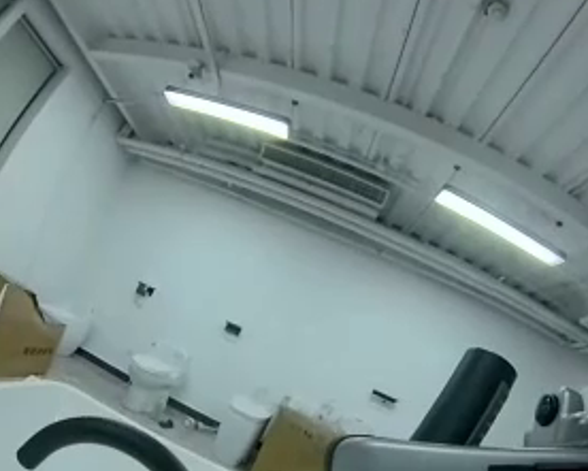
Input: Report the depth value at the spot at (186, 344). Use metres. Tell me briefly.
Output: About 3.18 metres.
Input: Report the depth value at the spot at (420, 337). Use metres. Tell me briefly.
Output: About 3.23 metres.
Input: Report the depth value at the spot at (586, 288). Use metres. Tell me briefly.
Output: About 2.63 metres.
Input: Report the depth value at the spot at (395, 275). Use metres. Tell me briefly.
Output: About 3.50 metres.
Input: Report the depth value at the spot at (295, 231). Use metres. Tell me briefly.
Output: About 3.69 metres.
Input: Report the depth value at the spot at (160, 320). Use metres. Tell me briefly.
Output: About 3.27 metres.
